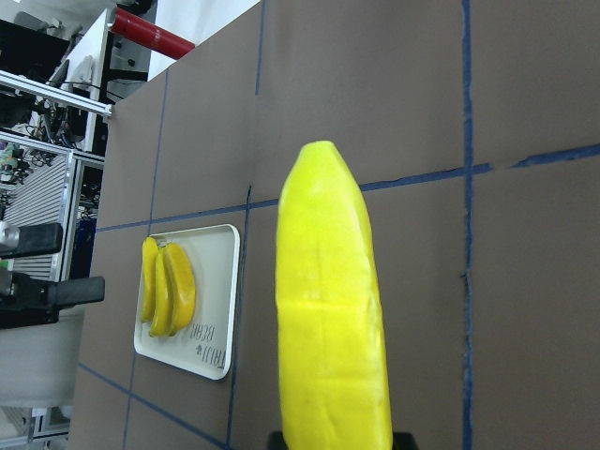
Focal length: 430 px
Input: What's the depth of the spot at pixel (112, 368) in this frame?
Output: Estimated at 42.8 inches.
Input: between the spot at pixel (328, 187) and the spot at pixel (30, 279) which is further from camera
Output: Looks like the spot at pixel (30, 279).
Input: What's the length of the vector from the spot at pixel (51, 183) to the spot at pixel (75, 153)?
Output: I'd say 10.0 inches.
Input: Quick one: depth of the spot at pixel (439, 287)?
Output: 18.4 inches.
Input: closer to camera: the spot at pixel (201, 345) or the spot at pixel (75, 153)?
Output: The spot at pixel (201, 345) is nearer the lens.
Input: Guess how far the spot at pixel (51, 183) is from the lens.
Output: Close to 78.9 inches.
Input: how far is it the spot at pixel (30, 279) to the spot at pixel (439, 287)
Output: I'd say 16.0 inches.
